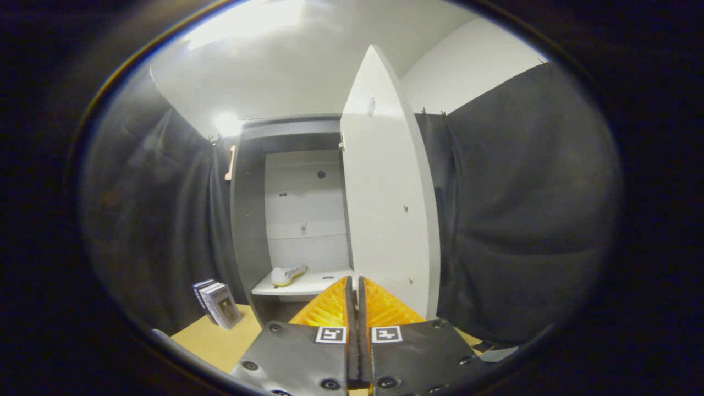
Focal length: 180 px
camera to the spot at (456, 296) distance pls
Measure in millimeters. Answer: 884 millimeters.
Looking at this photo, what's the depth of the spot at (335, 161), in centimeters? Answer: 81.8 centimeters.
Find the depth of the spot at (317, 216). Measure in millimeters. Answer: 753 millimeters.
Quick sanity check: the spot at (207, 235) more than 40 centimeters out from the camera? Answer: Yes.
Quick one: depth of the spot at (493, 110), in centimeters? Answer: 63.2 centimeters.
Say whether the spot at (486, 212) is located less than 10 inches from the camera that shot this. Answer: No.
